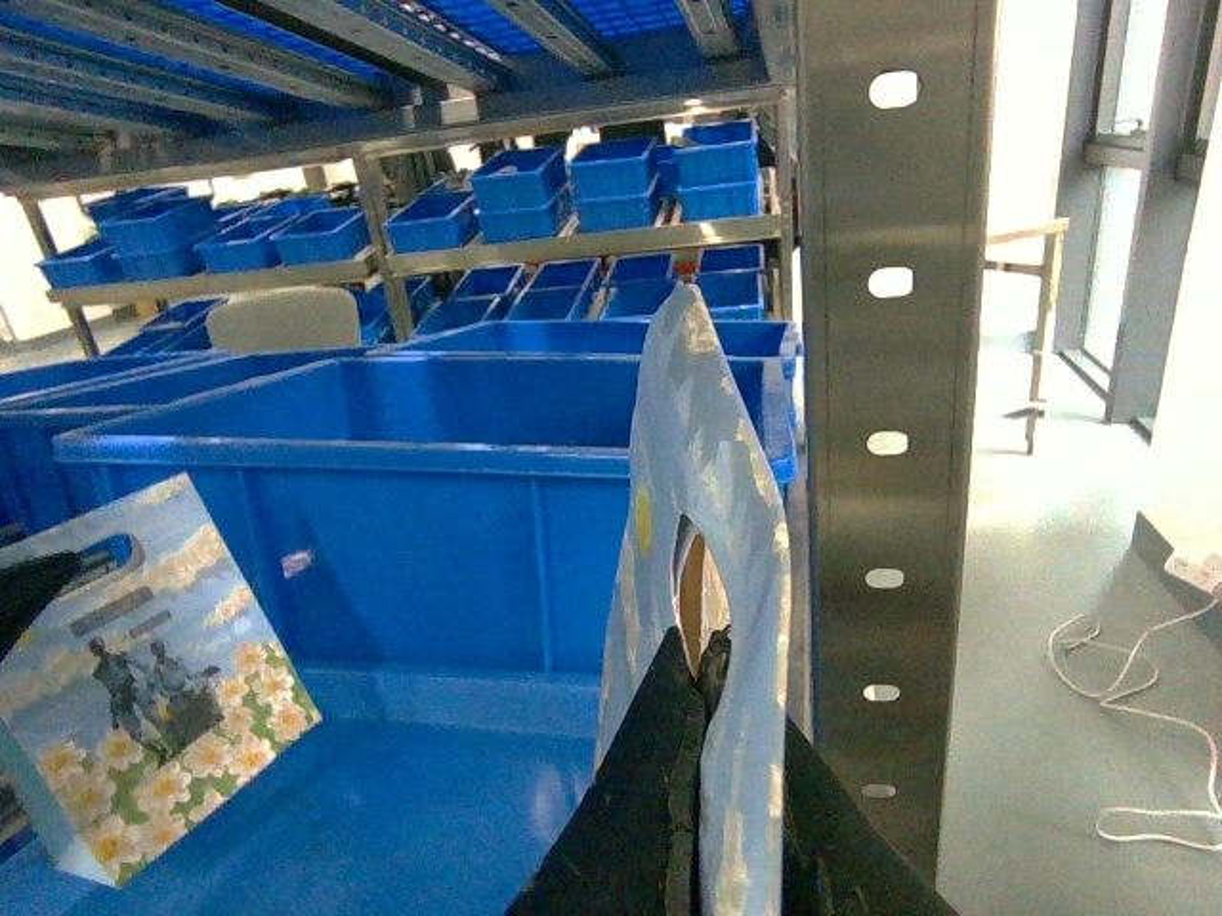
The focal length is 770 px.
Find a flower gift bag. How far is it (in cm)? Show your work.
Location: (149, 691)
Edge pixels: (44, 533), (203, 818)
Apparent size = √((203 − 44)² + (818 − 533)²) = 326 px
Physical size ≈ 15.6 cm
Depth = focal length × physical size / apparent size = 770 × 15.6 / 326 = 36.8 cm
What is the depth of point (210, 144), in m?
0.983
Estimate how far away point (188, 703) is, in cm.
38.2
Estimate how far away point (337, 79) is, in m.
0.863
